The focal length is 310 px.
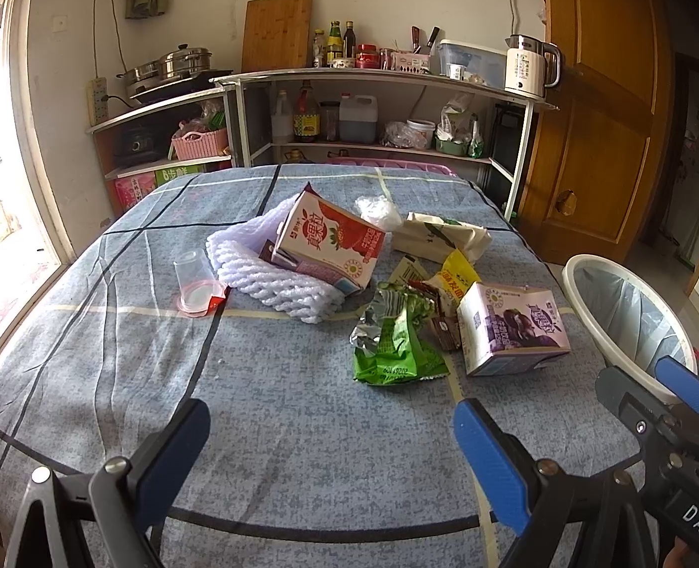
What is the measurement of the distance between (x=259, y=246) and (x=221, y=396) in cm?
14.5

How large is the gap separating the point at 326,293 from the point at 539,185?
128.1cm

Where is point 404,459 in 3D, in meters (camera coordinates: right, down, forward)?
(0.030, 0.090, 0.139)

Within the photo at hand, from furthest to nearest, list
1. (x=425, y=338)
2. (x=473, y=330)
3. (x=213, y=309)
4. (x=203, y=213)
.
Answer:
(x=203, y=213)
(x=213, y=309)
(x=425, y=338)
(x=473, y=330)

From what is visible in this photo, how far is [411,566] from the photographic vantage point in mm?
92

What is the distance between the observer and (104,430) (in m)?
0.130

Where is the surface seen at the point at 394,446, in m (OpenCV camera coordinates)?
(0.025, 0.085, 0.145)

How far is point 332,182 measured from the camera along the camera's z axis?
1.459 ft

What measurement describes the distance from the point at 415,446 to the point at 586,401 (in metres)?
0.141

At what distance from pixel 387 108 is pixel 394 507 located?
1.451 meters

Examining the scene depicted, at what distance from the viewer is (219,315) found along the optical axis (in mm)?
223

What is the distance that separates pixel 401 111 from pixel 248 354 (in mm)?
1390

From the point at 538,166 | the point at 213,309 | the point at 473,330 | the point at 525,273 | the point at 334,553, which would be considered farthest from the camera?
the point at 538,166

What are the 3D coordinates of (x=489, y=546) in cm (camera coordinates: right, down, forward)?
(7.2, 12.4, 9.7)

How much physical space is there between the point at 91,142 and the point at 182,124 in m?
0.470

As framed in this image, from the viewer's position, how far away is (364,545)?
10.2cm

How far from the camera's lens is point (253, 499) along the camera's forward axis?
118mm

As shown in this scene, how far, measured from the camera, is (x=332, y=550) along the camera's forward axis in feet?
0.326

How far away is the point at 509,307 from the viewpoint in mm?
178

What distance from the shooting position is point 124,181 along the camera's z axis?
1059 millimetres

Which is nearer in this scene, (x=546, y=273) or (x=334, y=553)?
(x=334, y=553)

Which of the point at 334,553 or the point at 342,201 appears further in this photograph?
the point at 342,201

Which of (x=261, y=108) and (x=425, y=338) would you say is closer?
(x=425, y=338)
